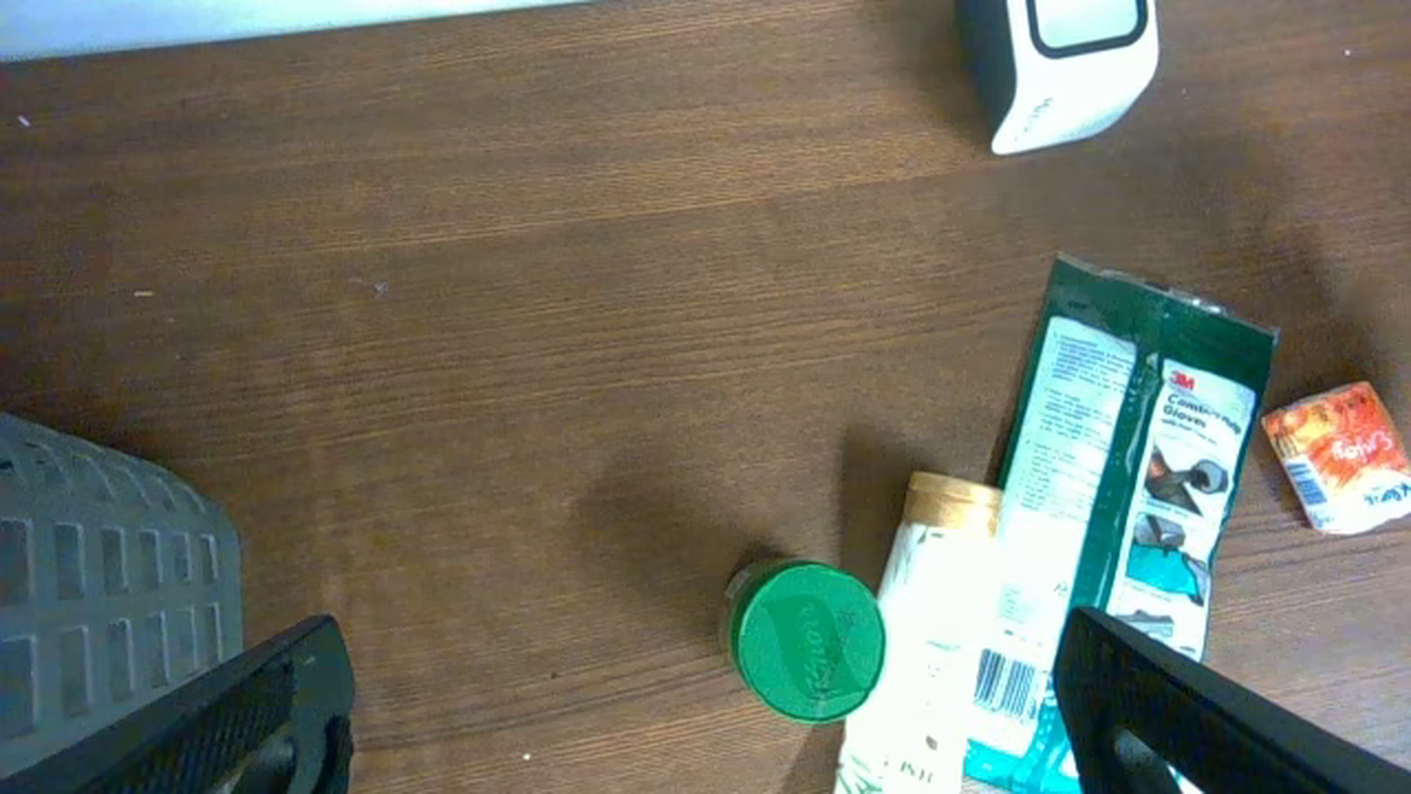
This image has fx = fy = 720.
1. 2 inches of clearance, enough for the round green-lidded container located at column 801, row 627?
No
2. For the grey basket located at column 120, row 548 and the packet located at column 1334, row 440, which is farther from the camera?
The packet
